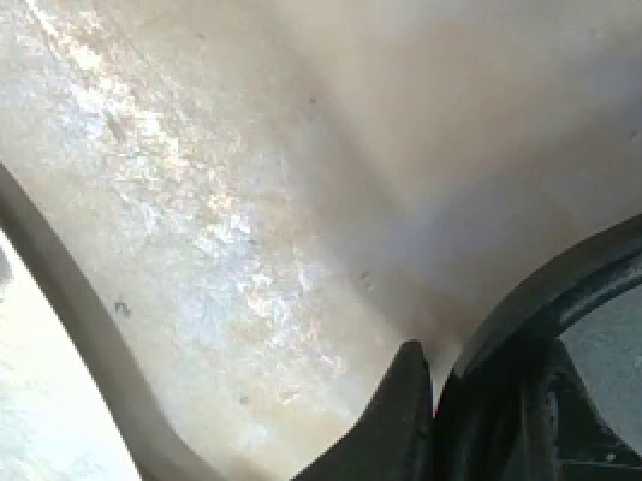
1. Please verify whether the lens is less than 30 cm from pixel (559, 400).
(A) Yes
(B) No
(A)
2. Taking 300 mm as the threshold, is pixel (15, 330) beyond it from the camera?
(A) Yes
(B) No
(B)
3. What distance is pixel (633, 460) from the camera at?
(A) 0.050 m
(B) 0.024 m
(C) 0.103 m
(C)
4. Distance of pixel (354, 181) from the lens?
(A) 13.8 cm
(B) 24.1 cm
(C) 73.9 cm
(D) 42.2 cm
(A)
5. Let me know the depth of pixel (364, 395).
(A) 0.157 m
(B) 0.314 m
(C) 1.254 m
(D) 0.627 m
(A)
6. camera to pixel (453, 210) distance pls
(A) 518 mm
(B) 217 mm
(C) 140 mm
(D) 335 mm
(C)
